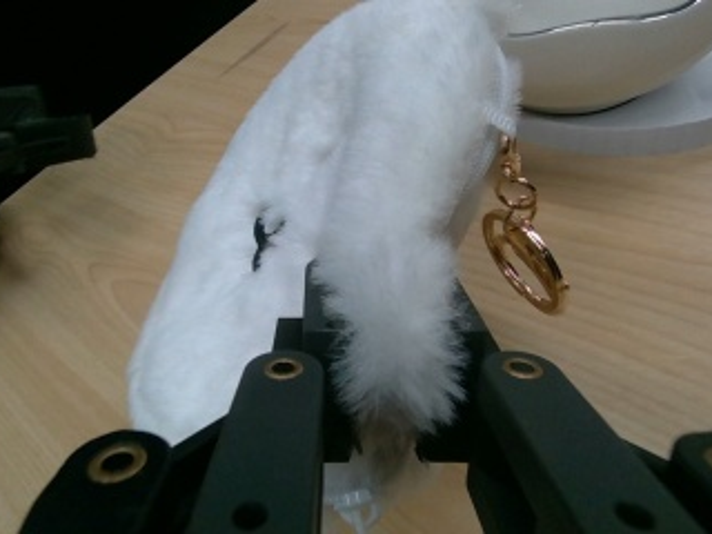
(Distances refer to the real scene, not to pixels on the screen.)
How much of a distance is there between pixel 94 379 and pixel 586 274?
0.226m

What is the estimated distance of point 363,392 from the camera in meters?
0.076

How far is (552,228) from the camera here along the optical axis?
215 mm

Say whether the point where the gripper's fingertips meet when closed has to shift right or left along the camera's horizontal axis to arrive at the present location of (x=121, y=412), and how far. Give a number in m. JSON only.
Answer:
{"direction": "left", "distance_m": 0.109}

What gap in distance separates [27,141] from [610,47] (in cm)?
28.4

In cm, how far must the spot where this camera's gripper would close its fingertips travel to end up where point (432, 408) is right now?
4.1

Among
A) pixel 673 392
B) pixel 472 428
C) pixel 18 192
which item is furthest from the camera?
pixel 18 192

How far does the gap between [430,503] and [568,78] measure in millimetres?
180

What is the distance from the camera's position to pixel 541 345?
7.21 inches

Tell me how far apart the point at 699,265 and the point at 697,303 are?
1.8 cm

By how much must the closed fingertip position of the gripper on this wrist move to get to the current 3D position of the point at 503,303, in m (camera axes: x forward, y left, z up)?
(0.086, -0.056, -0.006)

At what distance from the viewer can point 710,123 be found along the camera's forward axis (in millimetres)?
219

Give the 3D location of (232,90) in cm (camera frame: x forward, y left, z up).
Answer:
(37.7, 9.8, 14.0)

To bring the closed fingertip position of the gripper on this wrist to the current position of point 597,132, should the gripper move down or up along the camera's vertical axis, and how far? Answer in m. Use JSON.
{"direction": "up", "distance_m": 0.072}

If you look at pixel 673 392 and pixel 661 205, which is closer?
pixel 673 392

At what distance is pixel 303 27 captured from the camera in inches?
16.35

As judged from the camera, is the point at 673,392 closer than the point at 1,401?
Yes

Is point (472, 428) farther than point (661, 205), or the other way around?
point (661, 205)

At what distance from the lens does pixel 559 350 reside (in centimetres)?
18.0

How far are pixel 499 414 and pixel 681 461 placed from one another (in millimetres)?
21

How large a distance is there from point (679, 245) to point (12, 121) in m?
0.390

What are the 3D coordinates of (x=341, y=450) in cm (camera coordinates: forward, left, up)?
(7.8, 0.2, -3.0)

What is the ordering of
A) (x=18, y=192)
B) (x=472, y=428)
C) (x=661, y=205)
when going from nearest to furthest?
(x=472, y=428), (x=661, y=205), (x=18, y=192)

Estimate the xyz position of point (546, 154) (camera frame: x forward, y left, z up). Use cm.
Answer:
(24.5, -9.5, 5.6)

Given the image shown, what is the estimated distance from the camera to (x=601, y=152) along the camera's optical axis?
236 millimetres

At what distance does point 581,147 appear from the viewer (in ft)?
0.786

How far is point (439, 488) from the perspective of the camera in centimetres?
16.0
